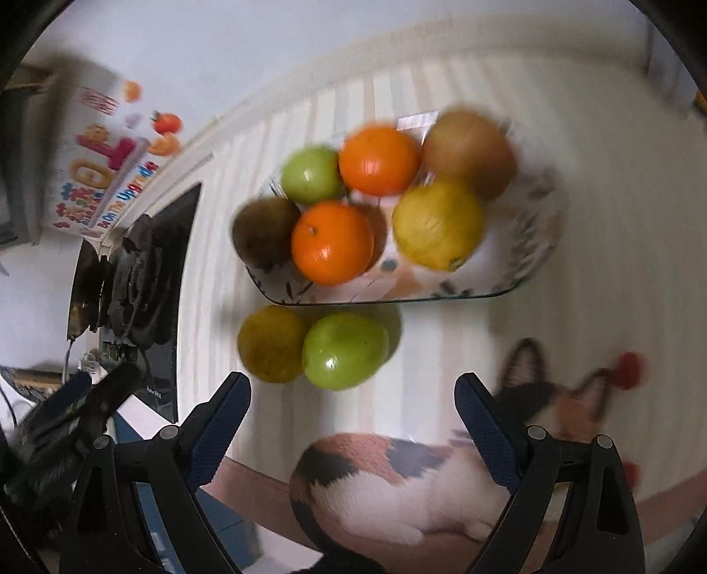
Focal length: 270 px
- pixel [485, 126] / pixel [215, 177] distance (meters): 0.402
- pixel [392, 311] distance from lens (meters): 0.207
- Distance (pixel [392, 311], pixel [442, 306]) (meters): 0.038
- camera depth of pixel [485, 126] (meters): 0.126
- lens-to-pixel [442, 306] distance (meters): 0.190
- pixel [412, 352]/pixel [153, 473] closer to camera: pixel [153, 473]
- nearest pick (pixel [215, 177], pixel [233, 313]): pixel [233, 313]
